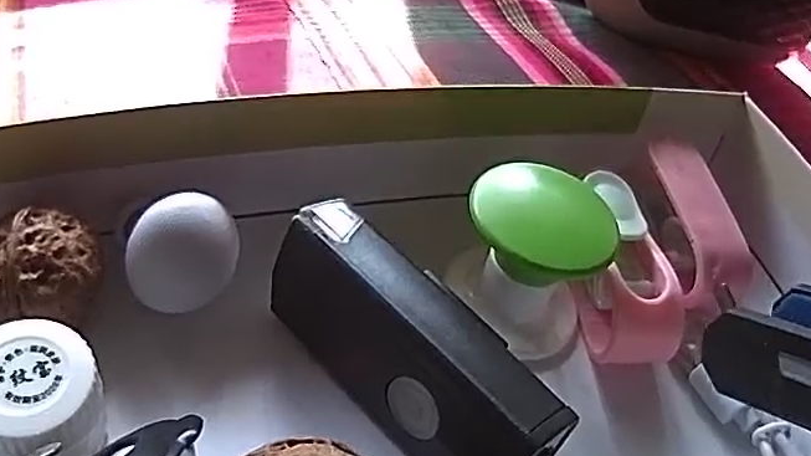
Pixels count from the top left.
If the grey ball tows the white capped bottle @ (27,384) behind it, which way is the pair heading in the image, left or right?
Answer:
right
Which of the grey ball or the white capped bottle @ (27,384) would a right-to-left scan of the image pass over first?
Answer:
the grey ball
